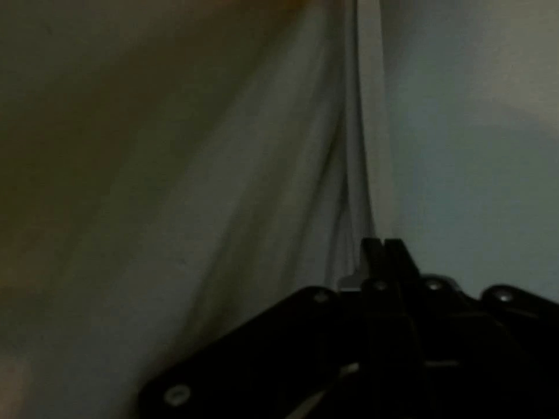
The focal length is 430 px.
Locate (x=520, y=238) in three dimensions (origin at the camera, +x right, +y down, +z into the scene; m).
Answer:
(0.141, 0.017, 0.241)

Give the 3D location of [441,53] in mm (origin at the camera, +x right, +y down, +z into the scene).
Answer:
(141, -136, 364)

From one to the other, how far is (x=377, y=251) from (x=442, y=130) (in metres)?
0.194

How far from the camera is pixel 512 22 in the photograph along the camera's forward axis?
36.1 cm

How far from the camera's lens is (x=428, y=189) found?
28.2 centimetres

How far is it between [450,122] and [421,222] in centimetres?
9.1

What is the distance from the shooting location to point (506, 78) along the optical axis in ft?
1.052

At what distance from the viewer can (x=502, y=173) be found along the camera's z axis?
0.269 m

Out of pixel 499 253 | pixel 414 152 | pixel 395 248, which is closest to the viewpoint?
pixel 395 248

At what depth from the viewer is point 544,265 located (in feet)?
0.753

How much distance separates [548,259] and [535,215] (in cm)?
2.9

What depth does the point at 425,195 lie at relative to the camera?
281 mm

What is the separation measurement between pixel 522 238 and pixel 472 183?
49 millimetres

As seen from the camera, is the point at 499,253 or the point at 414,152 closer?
the point at 499,253

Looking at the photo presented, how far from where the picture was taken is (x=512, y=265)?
0.777ft

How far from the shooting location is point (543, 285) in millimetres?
225

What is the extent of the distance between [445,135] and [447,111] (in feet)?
0.086

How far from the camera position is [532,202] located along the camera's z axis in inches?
9.83

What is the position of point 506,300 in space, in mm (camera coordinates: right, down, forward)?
(62, 25, 113)

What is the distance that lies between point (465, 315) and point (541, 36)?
33.6cm

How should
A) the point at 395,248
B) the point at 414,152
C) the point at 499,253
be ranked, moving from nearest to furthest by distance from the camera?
the point at 395,248 → the point at 499,253 → the point at 414,152

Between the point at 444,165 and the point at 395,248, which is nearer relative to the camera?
the point at 395,248
